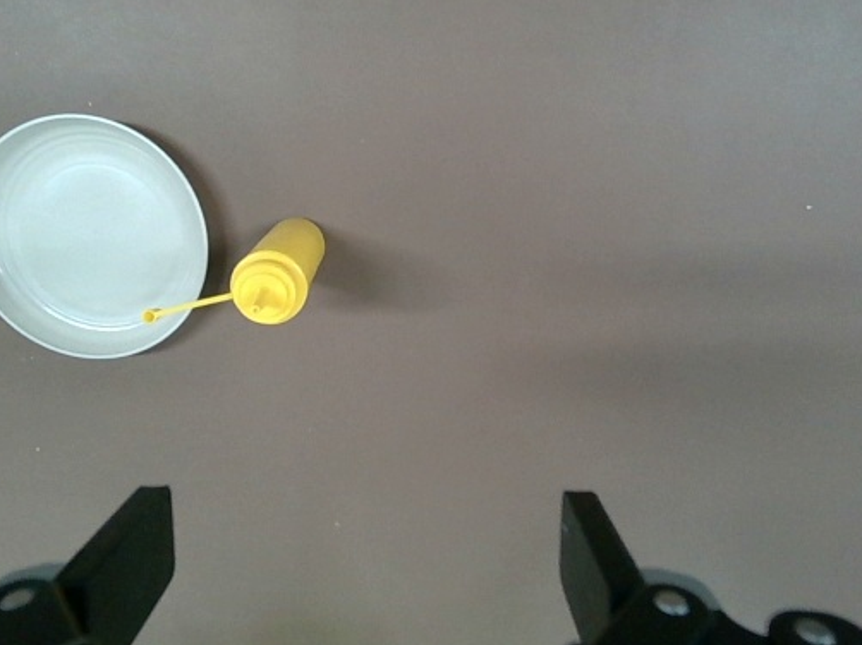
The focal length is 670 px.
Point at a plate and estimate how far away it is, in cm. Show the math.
Location: (81, 218)
Edges: (84, 115), (84, 355)
Span in the image = 355 − 115 = 240 px
Actual span ≈ 19.7 cm
Distance from the camera = focal length × actual span ÷ span in the image = 670 × 19.7 ÷ 240 = 55.0 cm
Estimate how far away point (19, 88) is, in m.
0.53
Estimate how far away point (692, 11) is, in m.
0.50
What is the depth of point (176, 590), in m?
0.62
